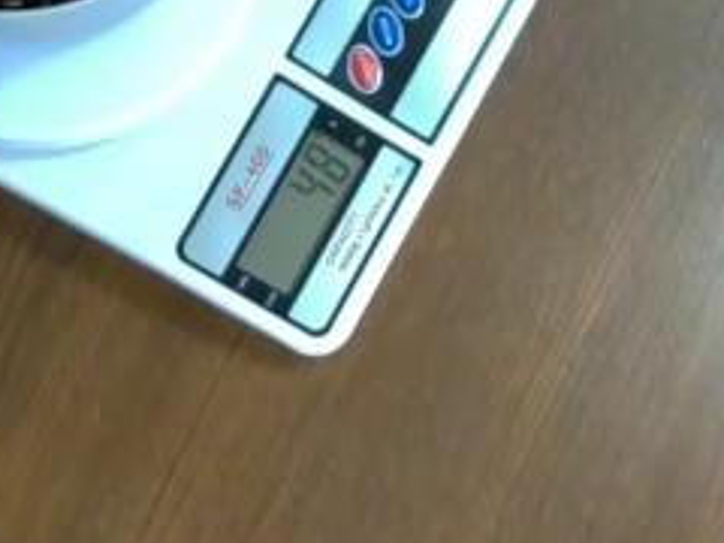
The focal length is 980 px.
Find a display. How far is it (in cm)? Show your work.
Location: (330, 167)
Edge pixels: (262, 283), (340, 144)
Size in the image = sqrt((340 - 262)**2 + (283 - 144)**2) = 159 px
Real size ~ 5.2 cm
Distance = focal length * real size / size in the image = 980 * 5.2 / 159 = 32.1 cm
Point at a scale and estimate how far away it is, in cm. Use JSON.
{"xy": [227, 131], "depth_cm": 31.4}
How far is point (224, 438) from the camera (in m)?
0.331
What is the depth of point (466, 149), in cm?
33.8
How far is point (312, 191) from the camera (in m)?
0.318
